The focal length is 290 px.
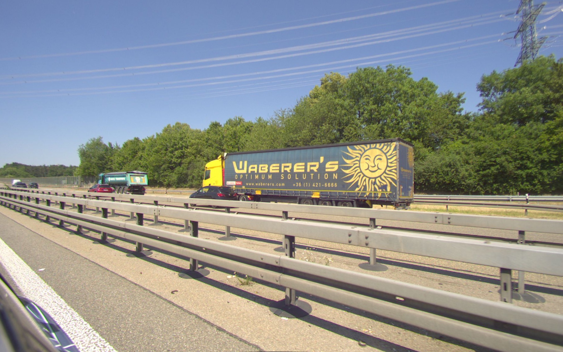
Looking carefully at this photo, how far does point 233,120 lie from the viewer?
65109 mm

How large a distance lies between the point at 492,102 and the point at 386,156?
3056cm

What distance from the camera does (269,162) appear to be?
66.2 feet

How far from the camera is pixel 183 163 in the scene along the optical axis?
192ft

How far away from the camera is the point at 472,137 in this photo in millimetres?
34544

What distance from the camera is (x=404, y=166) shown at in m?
14.4

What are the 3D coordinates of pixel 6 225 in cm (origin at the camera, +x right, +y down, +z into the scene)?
(-1006, 184, 1089)

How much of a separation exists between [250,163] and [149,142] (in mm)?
61569

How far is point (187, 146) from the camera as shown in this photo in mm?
60165

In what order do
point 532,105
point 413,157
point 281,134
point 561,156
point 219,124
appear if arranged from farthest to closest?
point 219,124 → point 281,134 → point 532,105 → point 561,156 → point 413,157

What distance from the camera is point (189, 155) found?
195 feet

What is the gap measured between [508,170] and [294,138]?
24.5 metres

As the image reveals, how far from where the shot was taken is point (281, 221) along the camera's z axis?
12763mm

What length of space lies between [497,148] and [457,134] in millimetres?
7040

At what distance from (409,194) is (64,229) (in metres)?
14.3

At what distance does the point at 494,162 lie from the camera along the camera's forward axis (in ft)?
98.6

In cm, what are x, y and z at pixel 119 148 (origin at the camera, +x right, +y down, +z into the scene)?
(-4188, -680, 7756)

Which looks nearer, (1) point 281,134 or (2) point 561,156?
(2) point 561,156

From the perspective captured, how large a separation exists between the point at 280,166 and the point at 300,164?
1.66 m

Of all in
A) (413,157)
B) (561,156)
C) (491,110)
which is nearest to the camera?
(413,157)

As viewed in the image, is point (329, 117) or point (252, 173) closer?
point (252, 173)

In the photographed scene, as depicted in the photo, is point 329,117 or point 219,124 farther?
point 219,124

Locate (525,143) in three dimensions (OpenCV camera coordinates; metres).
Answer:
(25.12, -3.10, 29.65)
